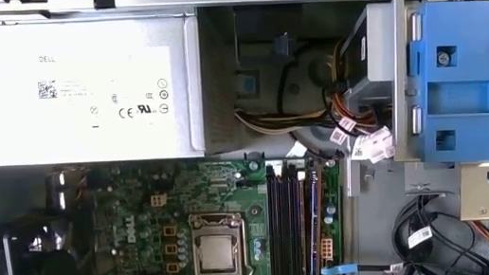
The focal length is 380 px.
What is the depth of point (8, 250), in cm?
21.7
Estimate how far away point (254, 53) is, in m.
0.350
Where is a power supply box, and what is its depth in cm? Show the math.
Location: (107, 88)
Edges: (105, 13), (112, 160)
Size in pixels = √((112 − 105)² + (160 − 13)²) = 147 px
True size ≈ 7.9 cm
Depth = focal length × true size / size in pixels = 380 × 7.9 / 147 = 20.4 cm
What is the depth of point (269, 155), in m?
0.361
